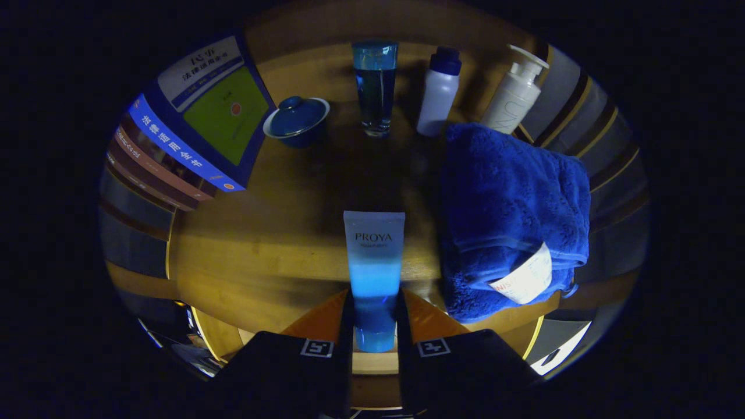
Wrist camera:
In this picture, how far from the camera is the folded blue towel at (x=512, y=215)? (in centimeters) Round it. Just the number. 10
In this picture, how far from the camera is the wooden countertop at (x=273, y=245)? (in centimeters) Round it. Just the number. 17
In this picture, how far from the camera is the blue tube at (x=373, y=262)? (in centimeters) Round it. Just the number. 11
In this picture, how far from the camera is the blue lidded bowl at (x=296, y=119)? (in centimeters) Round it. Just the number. 16
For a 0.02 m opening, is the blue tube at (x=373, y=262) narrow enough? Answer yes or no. No
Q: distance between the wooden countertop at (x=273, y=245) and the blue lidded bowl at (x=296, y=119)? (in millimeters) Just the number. 151
